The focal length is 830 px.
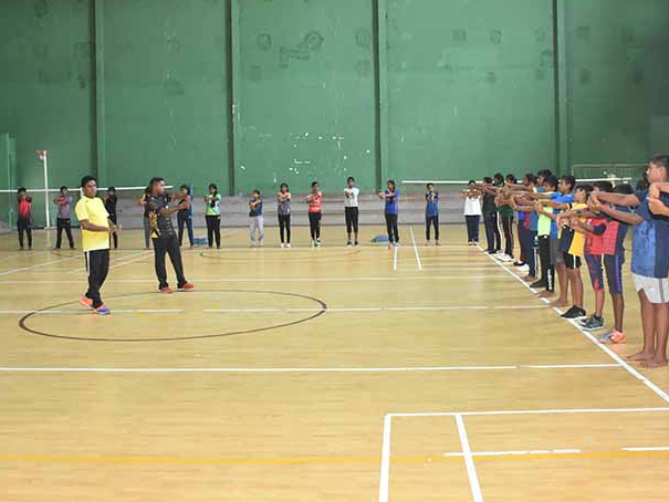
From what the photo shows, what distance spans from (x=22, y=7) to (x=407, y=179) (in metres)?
16.9

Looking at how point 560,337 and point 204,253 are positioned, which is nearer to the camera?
point 560,337

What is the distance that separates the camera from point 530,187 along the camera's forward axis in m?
13.8

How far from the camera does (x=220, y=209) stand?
105 ft

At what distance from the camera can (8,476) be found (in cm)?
537

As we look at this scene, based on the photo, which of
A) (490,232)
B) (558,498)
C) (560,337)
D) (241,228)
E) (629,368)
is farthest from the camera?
(241,228)

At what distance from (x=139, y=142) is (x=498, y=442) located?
29666mm

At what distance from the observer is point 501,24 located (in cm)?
3210

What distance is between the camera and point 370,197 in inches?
1288

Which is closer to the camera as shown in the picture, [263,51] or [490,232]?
[490,232]

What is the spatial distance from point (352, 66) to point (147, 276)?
59.7 ft

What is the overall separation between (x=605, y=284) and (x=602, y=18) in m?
20.1

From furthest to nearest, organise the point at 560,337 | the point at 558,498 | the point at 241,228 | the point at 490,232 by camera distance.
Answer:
the point at 241,228 > the point at 490,232 > the point at 560,337 > the point at 558,498

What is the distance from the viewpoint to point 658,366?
7804 mm

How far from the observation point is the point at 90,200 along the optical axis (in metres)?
11.9

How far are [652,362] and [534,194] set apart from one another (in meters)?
4.30

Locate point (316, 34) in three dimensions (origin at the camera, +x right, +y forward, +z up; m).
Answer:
(-0.69, 32.58, 8.56)

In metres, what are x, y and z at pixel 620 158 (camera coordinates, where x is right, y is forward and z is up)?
(11.30, 31.93, 3.64)

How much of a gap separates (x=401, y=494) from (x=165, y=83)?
3031 centimetres

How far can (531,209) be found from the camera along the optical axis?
39.6ft

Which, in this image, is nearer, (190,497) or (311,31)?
(190,497)

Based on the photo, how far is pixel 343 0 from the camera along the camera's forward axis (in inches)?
1279

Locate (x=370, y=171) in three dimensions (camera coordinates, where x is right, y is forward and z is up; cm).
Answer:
(146, 3285, 316)
